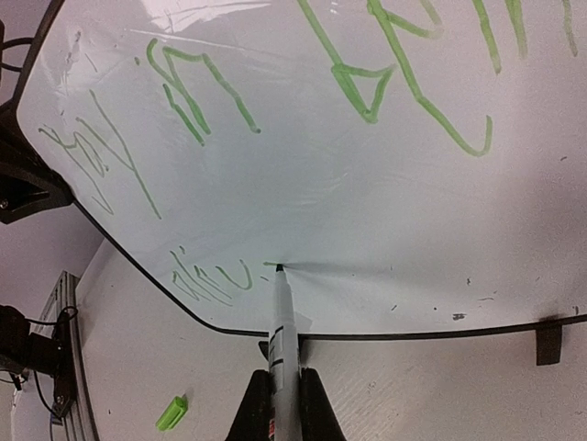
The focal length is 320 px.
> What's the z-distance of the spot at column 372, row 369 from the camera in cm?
17.0
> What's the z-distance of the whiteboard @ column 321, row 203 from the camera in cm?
11.4
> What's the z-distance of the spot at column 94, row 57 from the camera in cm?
9.0
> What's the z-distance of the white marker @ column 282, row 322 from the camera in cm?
11.0
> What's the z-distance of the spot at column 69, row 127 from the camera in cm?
11.9
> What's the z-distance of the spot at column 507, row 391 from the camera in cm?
11.9
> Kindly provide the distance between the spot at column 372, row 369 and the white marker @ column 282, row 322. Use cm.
9.6
